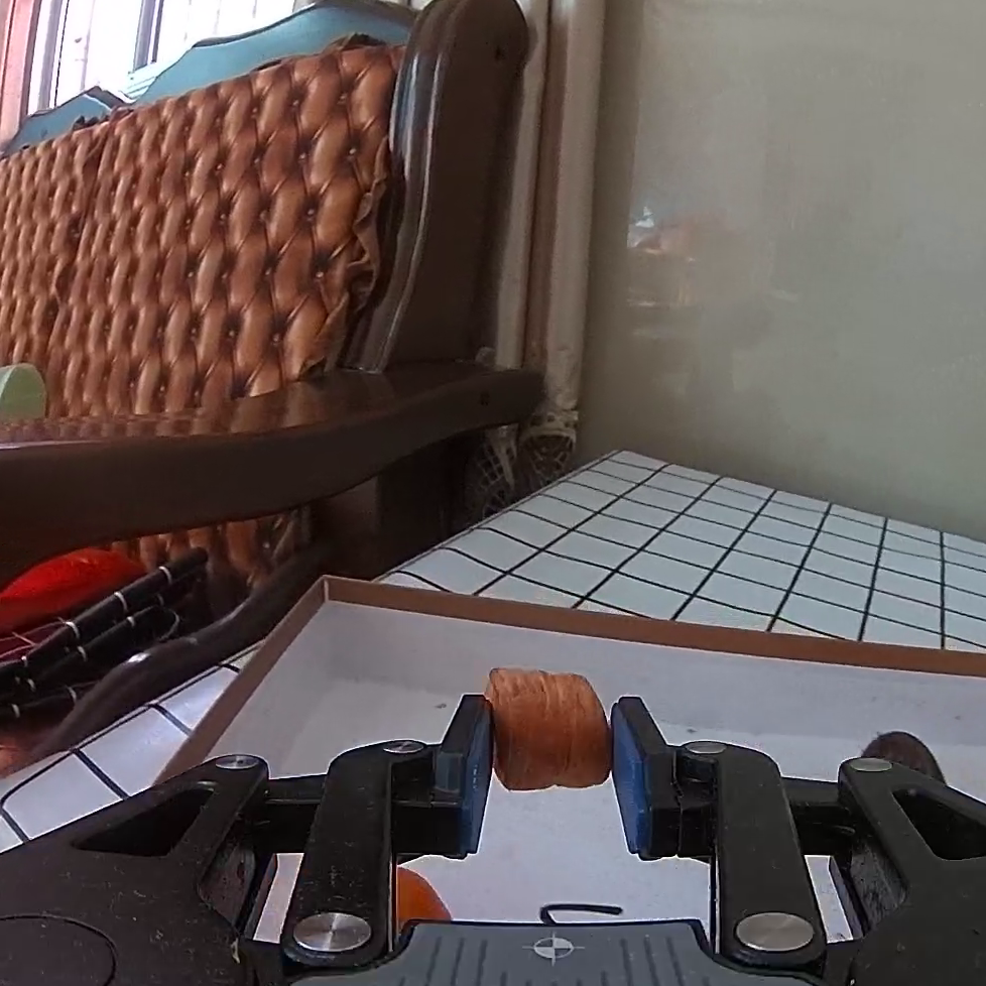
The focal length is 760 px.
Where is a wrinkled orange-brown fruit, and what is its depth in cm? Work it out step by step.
Location: (548, 739)
Endpoints: (545, 672), (552, 788)
Span in the image = √((552 − 545)² + (788 − 672)²) = 116 px
Physical span ≈ 2.2 cm
Distance = focal length × physical span ÷ span in the image = 760 × 2.2 ÷ 116 = 14.4 cm
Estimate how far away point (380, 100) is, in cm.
50.6
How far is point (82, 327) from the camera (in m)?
0.67
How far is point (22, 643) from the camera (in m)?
0.42
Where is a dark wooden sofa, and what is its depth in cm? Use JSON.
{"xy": [151, 262], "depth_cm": 61.8}
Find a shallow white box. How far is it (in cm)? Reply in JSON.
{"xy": [756, 659], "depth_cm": 26.9}
